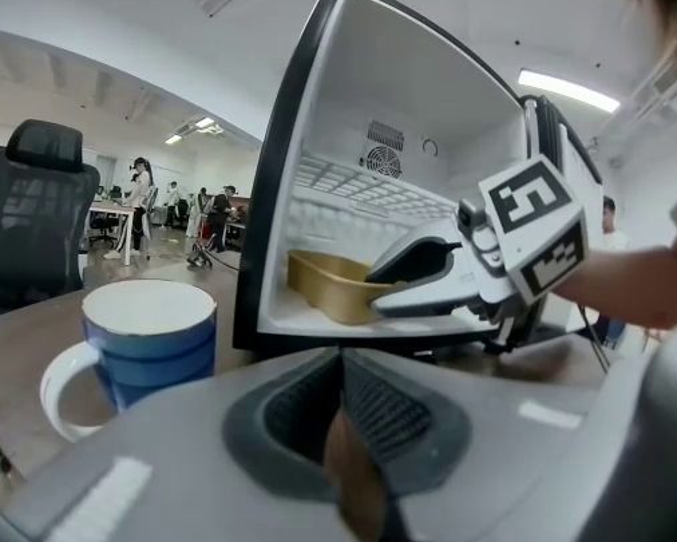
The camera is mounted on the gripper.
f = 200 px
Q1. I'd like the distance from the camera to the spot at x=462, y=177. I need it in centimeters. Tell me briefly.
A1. Looking through the camera, the spot at x=462, y=177 is about 39.0 cm away.

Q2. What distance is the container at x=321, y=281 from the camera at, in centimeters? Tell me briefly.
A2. The container at x=321, y=281 has a depth from the camera of 21.6 cm.

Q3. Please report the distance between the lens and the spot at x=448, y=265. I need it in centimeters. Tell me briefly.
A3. The distance from the camera to the spot at x=448, y=265 is 16.9 cm.

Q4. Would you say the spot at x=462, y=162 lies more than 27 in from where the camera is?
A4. no

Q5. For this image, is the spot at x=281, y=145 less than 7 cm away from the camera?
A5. no

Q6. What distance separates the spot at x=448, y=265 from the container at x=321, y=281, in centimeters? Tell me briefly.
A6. From the spot at x=448, y=265 to the container at x=321, y=281 it is 12.7 cm.

